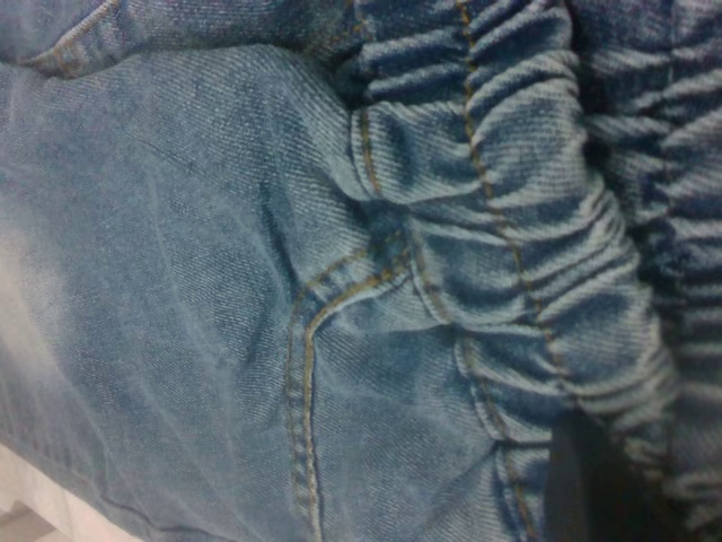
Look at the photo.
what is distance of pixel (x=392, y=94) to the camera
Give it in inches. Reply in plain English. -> The estimated depth of pixel (x=392, y=94) from the camera is 4.7 in.
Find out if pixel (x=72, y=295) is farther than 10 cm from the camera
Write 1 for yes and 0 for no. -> 1
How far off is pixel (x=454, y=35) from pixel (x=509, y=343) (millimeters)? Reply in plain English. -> Taking depth into account, pixel (x=509, y=343) and pixel (x=454, y=35) are 53 mm apart.
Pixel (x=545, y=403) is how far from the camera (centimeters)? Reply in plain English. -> The range from the camera to pixel (x=545, y=403) is 12.0 cm.
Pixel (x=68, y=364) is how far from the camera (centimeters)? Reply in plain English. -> Pixel (x=68, y=364) lies at roughly 28.0 cm from the camera.
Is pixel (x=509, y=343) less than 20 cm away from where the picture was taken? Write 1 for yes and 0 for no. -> 1
